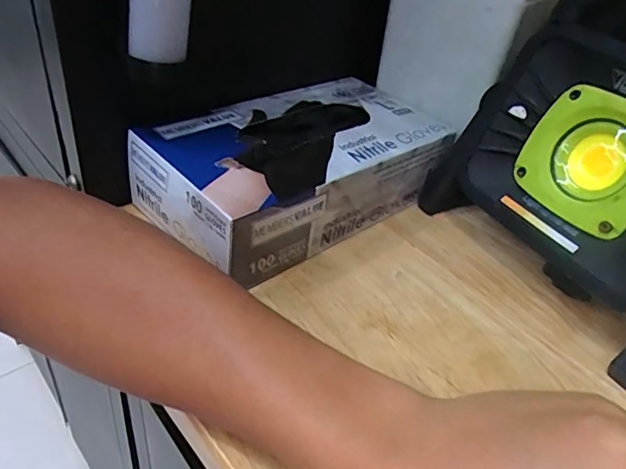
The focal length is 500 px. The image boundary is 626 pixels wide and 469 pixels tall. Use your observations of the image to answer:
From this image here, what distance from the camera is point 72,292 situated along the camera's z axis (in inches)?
8.88

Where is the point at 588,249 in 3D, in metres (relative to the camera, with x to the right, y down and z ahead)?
(0.170, 0.010, 0.307)

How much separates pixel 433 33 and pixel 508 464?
1.110 ft

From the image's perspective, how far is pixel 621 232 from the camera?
295 millimetres

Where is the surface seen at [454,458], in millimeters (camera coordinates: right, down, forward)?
(50, 79, 175)

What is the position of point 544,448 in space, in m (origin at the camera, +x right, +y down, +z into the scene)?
(0.072, 0.066, 0.153)

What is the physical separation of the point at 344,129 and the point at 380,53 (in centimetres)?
10.9

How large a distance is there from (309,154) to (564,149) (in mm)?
167

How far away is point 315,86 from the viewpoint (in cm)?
43.2

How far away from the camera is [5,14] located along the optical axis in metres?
0.361

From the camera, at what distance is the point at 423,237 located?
0.388 metres

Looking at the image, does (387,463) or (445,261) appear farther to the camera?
(445,261)

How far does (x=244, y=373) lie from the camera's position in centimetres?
21.1

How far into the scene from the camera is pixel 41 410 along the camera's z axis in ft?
3.688

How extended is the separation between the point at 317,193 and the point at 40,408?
3.619 feet

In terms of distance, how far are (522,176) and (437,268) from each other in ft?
0.283

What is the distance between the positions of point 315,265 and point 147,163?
13.2 centimetres

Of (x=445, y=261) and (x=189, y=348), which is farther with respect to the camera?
(x=445, y=261)

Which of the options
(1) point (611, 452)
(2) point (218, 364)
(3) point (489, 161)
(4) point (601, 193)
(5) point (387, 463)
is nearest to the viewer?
(1) point (611, 452)

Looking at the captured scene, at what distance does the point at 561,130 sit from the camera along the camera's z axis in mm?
321

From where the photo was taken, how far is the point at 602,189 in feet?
1.020

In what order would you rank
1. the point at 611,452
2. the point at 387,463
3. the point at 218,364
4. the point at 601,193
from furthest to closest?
the point at 601,193 > the point at 218,364 > the point at 387,463 > the point at 611,452

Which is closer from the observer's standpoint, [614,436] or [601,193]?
[614,436]
